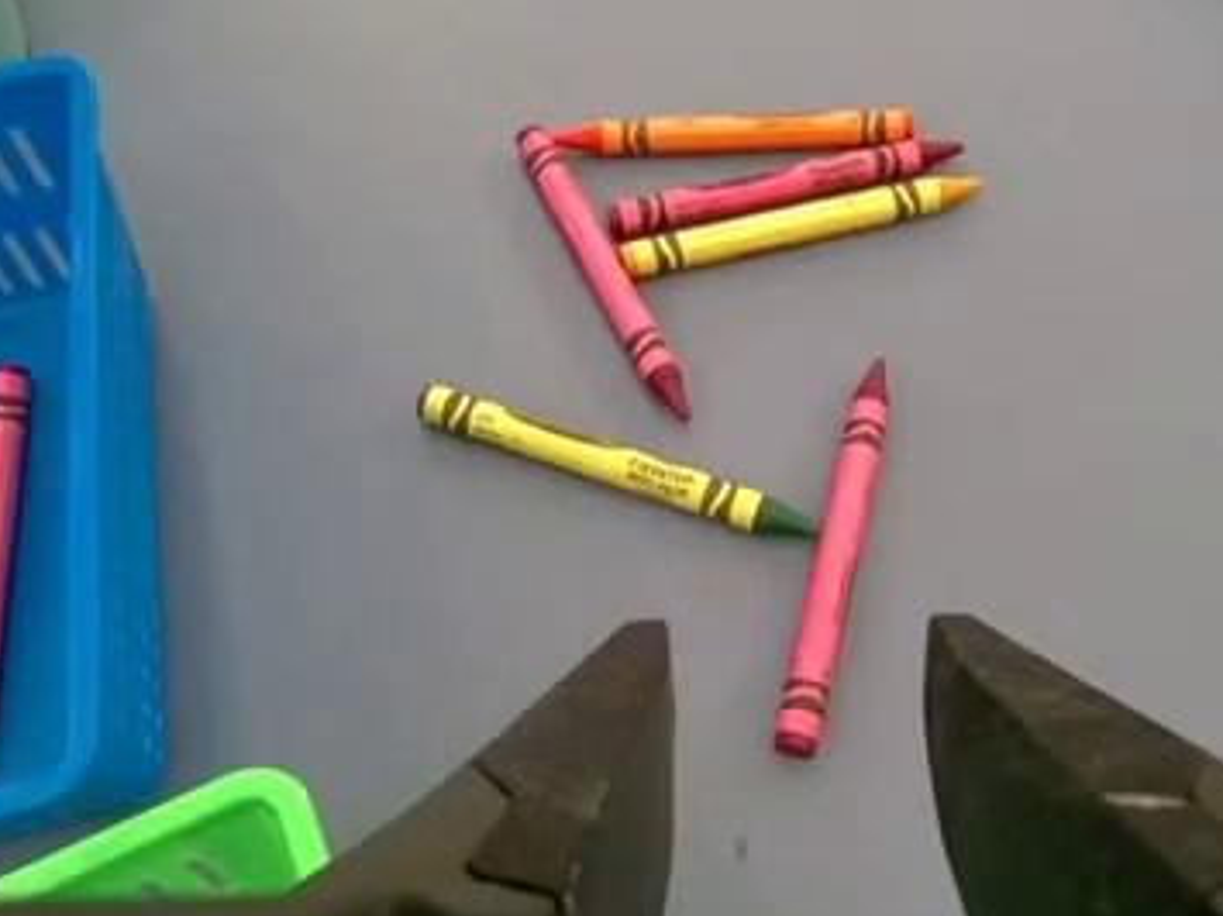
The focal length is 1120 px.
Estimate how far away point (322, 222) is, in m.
0.28
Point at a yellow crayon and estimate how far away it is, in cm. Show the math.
Pixel: (466, 414)
Endpoints: (421, 400), (813, 530)
Size in the image = sqrt((813 - 421)^2 + (530 - 400)^2) = 413 px
True size ≈ 9.0 cm
Distance from the camera = focal length * true size / size in the image = 1120 * 9.0 / 413 = 24.4 cm
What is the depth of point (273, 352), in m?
0.26
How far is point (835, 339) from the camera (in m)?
0.26
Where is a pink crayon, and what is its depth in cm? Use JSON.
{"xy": [804, 711], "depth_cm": 21.5}
